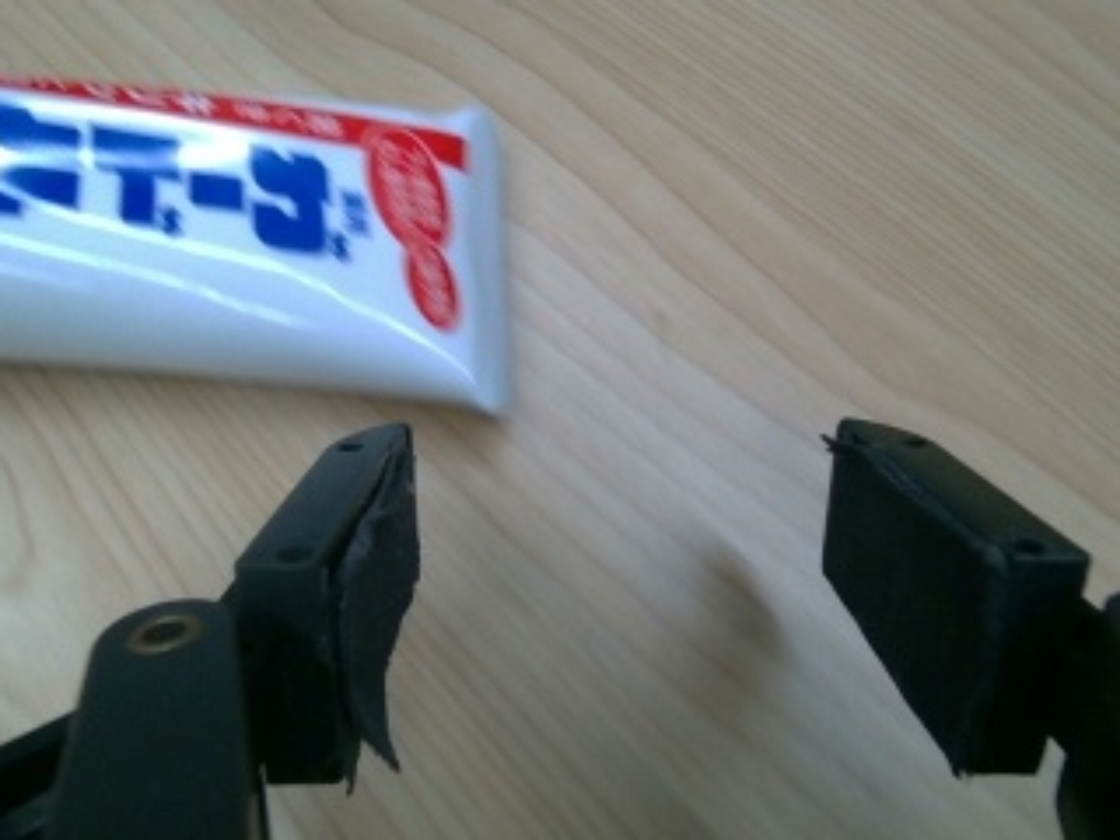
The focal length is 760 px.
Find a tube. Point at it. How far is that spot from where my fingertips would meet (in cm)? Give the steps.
Where the fingertips would meet: pixel (621, 478), depth ≈ 11.2 cm
Tube: pixel (152, 229), depth ≈ 10.8 cm
Forward = object depth − fingertip depth = 10.8 − 11.2 = -0.4 cm
Right of the fingertips ≈ -6.8 cm
Down from the fingertips ≈ -3.6 cm
Distance = √(forward² + right² + down²) = √((-0.4)² + (-6.8)² + (-3.6)²) = 7.7 cm
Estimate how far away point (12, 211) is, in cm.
10.4
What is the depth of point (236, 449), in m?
0.12
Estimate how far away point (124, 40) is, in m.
0.16
